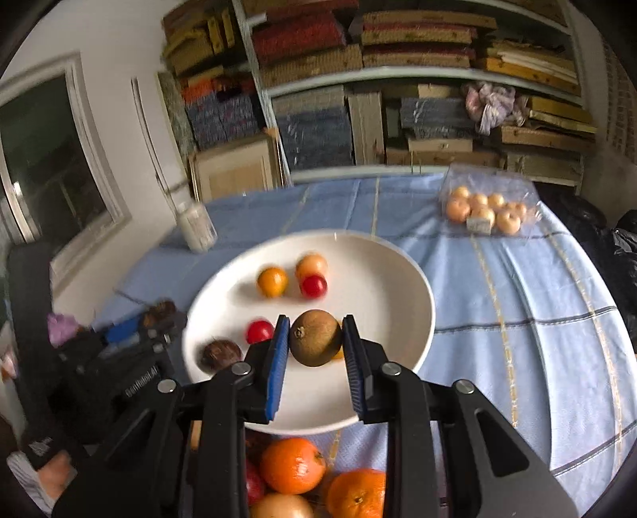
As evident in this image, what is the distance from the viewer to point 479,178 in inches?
12.33

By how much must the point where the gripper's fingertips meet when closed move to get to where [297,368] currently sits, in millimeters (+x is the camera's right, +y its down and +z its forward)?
(-17, 61, 80)

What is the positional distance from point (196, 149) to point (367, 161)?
114.4 centimetres

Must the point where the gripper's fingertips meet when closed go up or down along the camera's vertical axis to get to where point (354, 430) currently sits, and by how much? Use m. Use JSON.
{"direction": "down", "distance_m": 0.096}

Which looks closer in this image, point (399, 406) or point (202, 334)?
point (399, 406)

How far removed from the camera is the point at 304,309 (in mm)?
266

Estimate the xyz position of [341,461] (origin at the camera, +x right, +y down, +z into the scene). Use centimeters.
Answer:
(2.0, 15.1, 13.9)

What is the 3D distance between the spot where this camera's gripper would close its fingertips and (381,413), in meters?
0.070

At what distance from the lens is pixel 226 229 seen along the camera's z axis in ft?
1.586

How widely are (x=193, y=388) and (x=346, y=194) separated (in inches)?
18.58

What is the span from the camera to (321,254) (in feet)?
1.051

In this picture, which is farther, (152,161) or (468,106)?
(152,161)

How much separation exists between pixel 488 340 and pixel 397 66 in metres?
1.184

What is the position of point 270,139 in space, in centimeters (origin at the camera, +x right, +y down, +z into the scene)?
(-23.4, -64.4, 115.7)

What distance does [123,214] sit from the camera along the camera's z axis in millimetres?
1073

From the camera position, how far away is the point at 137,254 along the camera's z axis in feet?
3.648

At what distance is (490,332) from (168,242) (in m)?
0.610

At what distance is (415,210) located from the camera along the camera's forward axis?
0.391 metres

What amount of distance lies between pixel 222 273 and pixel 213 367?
135 millimetres

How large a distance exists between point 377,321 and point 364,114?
1163 mm

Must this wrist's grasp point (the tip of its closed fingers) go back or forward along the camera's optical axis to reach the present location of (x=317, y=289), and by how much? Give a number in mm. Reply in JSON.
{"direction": "forward", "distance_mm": 127}

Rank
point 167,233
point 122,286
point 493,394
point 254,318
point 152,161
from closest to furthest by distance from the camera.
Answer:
1. point 493,394
2. point 254,318
3. point 122,286
4. point 167,233
5. point 152,161

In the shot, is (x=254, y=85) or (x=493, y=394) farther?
(x=254, y=85)

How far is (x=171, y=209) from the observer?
133.5cm

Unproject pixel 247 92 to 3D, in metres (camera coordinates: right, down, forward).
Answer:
(-0.393, -0.999, 1.147)

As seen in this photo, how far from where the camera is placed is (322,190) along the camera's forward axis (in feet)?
1.715

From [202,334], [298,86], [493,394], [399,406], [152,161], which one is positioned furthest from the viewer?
[152,161]
